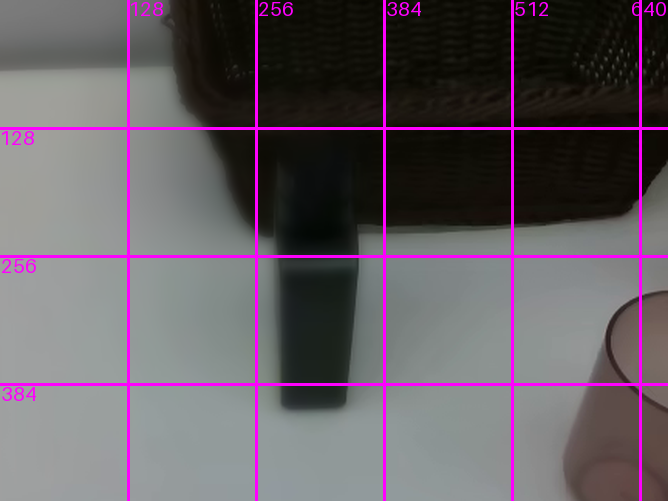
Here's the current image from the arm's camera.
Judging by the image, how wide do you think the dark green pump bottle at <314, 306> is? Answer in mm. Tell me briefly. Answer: About 33 mm, judging by the image.
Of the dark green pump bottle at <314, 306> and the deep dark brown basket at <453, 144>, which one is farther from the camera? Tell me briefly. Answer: The deep dark brown basket is the farther one.
